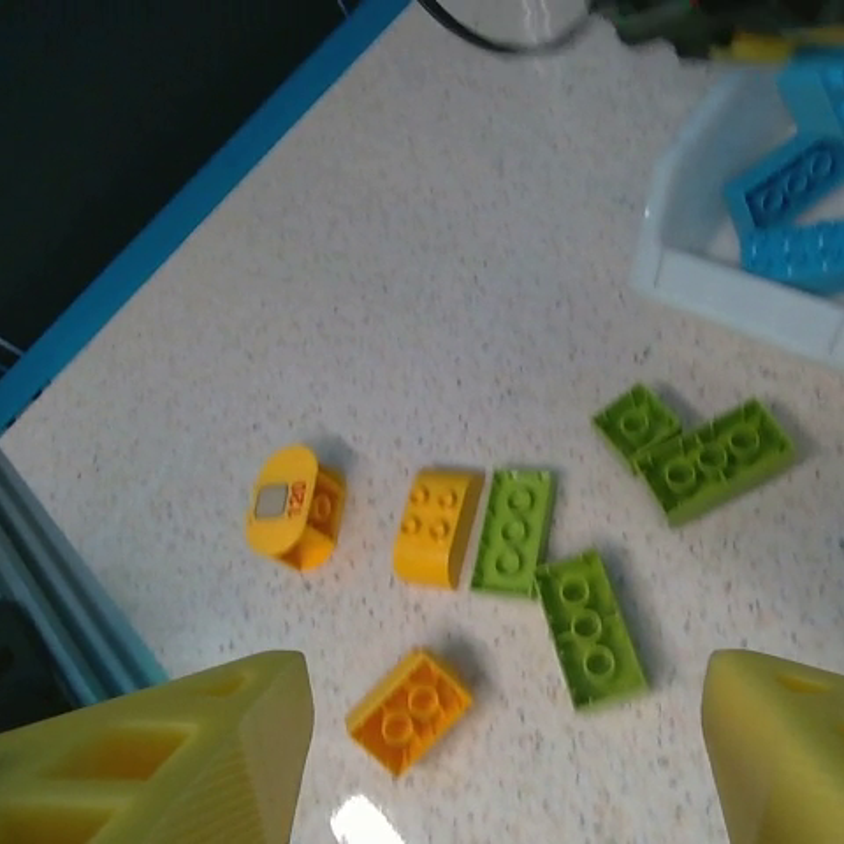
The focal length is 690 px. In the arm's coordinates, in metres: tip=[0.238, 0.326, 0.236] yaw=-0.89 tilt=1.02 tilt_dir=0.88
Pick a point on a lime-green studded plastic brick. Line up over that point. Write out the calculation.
Lime-green studded plastic brick: pixel (595, 651)
Where the gripper would land: (679, 776)
Offset right in the picture ≈ -0.025 m
Offset up in the picture ≈ 0.046 m
Picture right, in the arm's axes = (cos(yaw), sin(yaw)) = (cos(-0.89), sin(-0.89)) = (0.629, -0.777)
Picture up, in the arm's axes = (-sin(yaw), cos(yaw)) = (0.777, 0.629)
Move = offset right * picture right + offset up * picture up = -0.025 * (0.629, -0.777) + 0.046 * (0.777, 0.629) = (0.020, 0.048) m
Target = tip + move = (0.238, 0.326) + (0.020, 0.048) = (0.258, 0.374) m
Distance to move = sqrt(0.020^2 + 0.048^2) = 0.052 m
Already lined up (within 0.02 m)? 0.052 >= 0.02, so no
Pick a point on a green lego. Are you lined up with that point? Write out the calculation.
Green lego: pixel (697, 470)
Where the gripper would land: (679, 776)
Offset right in the picture ≈ 0.027 m
Offset up in the picture ≈ 0.124 m
Picture right, in the arm's axes = (cos(yaw), sin(yaw)) = (cos(-0.89), sin(-0.89)) = (0.629, -0.777)
Picture up, in the arm's axes = (-sin(yaw), cos(yaw)) = (0.777, 0.629)
Move = offset right * picture right + offset up * picture up = 0.027 * (0.629, -0.777) + 0.124 * (0.777, 0.629) = (0.113, 0.057) m
Target = tip + move = (0.238, 0.326) + (0.113, 0.057) = (0.351, 0.383) m
Distance to move = sqrt(0.113^2 + 0.057^2) = 0.127 m
Lined up (within 0.02 m)? 0.127 >= 0.02, so no
